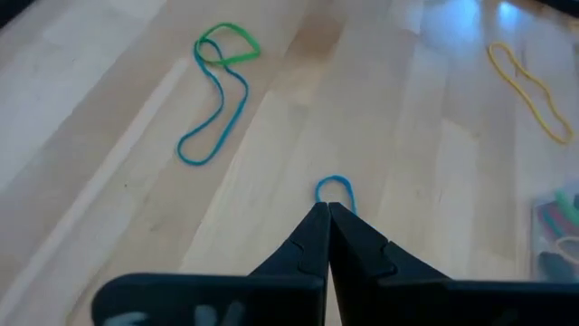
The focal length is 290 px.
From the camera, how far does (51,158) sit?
8.95 inches

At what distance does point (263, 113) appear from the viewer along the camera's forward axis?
0.925ft

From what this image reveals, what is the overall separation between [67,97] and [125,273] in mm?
160

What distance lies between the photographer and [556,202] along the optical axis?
285mm

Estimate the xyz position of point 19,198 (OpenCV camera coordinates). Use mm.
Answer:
(-199, 24, 212)

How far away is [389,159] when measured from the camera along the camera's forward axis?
290mm

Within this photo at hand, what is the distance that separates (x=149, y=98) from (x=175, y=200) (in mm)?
101

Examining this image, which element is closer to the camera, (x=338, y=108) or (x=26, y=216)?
(x=26, y=216)

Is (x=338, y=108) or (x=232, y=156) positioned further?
(x=338, y=108)

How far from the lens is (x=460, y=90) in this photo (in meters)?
0.350

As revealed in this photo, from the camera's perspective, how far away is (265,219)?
24.2 cm

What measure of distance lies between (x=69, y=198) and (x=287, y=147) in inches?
6.99

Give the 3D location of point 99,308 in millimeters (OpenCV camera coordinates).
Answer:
(-24, 18, 37)

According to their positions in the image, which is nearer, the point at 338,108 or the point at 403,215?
the point at 403,215

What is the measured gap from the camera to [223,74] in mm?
290

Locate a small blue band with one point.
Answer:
(334, 186)

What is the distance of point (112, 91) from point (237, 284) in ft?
0.933

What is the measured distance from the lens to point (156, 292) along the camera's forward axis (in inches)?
1.39
